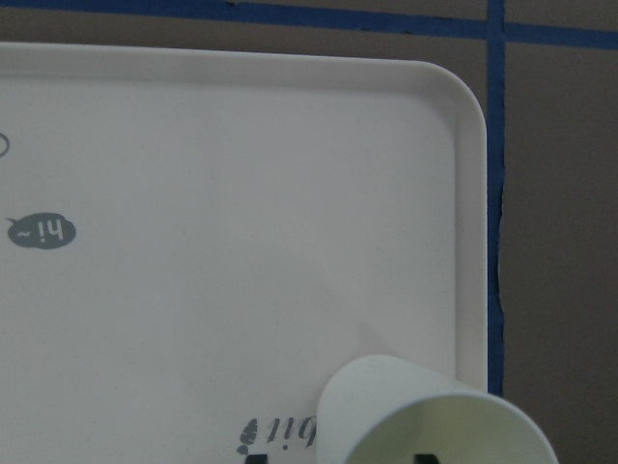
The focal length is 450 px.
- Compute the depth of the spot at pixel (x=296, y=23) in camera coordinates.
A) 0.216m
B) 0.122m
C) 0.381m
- A) 0.216m
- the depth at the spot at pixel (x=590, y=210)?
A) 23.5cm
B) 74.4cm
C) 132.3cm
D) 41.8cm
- A) 23.5cm
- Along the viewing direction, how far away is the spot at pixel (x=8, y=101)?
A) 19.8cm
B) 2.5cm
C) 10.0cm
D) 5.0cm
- A) 19.8cm
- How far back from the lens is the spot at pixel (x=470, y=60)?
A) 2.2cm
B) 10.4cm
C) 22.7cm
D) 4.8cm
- C) 22.7cm
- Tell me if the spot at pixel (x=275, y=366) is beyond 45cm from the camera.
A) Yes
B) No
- B) No
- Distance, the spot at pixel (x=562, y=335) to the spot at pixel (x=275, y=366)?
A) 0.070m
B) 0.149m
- B) 0.149m
